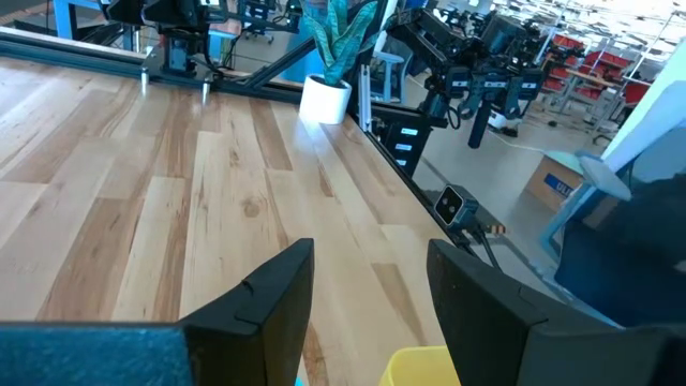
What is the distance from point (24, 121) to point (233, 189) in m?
0.277

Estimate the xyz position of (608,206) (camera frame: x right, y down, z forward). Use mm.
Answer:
(1021, 40, 1334)

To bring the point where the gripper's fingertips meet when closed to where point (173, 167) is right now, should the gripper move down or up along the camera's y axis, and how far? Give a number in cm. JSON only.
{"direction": "up", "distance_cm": 5.4}

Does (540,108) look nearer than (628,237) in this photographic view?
No

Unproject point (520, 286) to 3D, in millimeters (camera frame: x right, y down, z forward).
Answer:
(38, 20, 74)

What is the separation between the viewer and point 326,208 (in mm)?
443

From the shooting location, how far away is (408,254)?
40.8 centimetres

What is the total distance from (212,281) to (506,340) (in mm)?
278

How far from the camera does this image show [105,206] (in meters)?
0.341

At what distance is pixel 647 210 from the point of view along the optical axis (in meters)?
1.266

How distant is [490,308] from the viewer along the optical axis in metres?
0.072

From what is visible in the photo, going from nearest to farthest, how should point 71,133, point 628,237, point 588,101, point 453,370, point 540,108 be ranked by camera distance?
point 453,370
point 71,133
point 628,237
point 588,101
point 540,108

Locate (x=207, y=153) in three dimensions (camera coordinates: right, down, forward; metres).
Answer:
(-0.192, -0.059, 0.482)

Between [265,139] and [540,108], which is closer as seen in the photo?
[265,139]

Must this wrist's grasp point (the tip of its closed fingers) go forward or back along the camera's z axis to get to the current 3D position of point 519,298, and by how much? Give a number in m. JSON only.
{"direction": "back", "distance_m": 0.040}

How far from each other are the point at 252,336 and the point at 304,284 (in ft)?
0.113

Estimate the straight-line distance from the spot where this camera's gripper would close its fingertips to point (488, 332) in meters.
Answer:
0.043

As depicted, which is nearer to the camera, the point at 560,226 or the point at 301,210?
the point at 301,210

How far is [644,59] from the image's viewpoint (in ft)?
12.596

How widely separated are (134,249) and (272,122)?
387 mm

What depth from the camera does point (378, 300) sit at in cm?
33.1

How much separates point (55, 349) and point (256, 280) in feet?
0.139

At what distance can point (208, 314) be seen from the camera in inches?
2.41

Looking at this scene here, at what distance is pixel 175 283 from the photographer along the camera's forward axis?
0.940 ft

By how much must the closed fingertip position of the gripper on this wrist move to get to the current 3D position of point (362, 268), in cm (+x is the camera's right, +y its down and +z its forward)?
(0.8, 5.7, 25.5)

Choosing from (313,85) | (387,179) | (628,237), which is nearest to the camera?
(387,179)
